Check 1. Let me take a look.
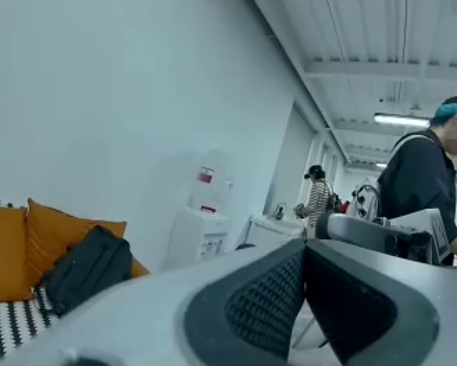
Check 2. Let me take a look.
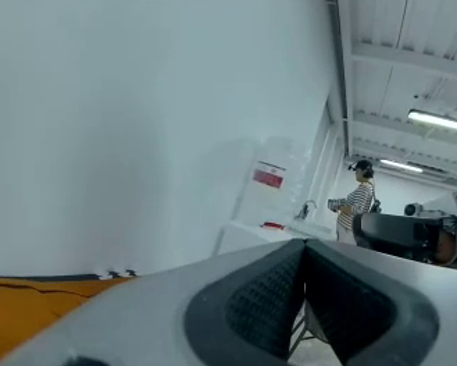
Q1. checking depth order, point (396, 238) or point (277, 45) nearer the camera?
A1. point (396, 238)

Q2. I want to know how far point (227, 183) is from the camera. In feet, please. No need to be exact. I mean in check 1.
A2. 5

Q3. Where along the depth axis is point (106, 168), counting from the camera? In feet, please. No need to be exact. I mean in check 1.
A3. 4

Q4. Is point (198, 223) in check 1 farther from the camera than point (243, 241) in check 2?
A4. yes

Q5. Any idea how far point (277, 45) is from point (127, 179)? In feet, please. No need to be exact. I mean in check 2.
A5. 3

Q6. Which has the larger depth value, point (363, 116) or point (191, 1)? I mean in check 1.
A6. point (363, 116)

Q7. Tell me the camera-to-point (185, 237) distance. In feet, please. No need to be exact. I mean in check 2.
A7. 3

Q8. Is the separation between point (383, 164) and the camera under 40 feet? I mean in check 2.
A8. yes

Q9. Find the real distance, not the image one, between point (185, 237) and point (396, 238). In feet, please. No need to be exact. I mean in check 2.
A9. 3

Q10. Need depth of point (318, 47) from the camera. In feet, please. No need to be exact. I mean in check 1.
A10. 6

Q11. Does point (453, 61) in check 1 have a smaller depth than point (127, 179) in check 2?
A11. no

